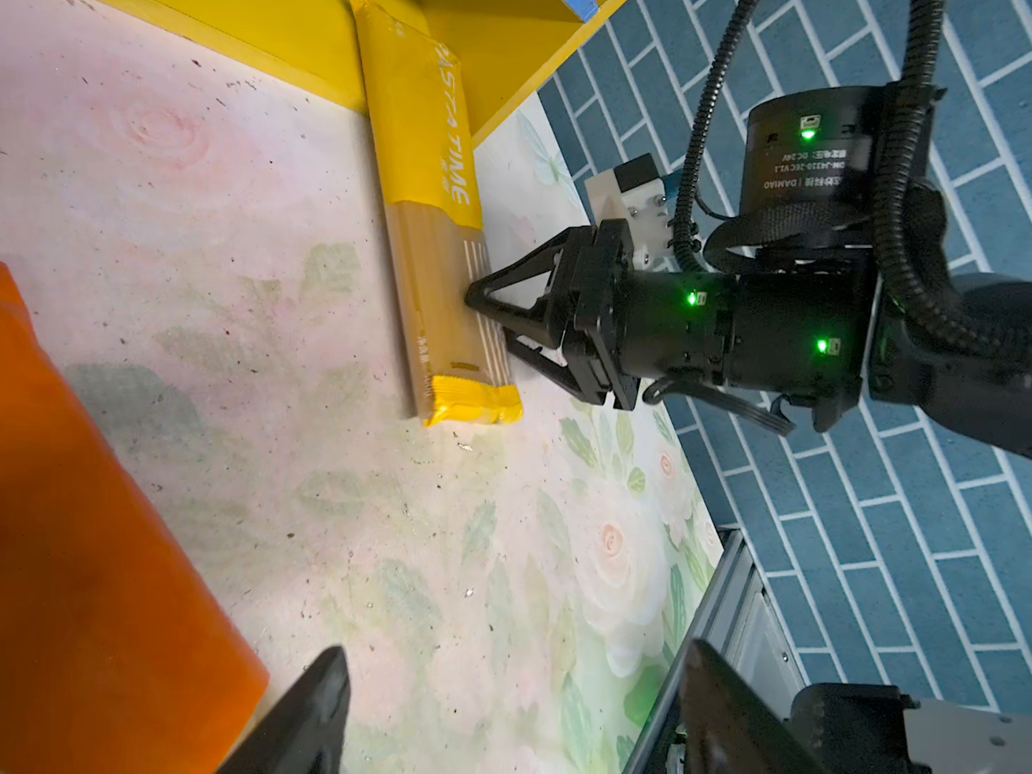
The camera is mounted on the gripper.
### quick one: does the orange bag at (42, 641) move right or left to get to the yellow spaghetti pack?
Options: right | left
right

### Does moving the orange bag at (42, 641) to where the yellow spaghetti pack is mean moving it farther from the camera or closer to the camera?
Options: closer | farther
farther

### The yellow spaghetti pack is the goal: which vertical direction on screen gets the orange bag at (42, 641) there?
Options: up | down
up

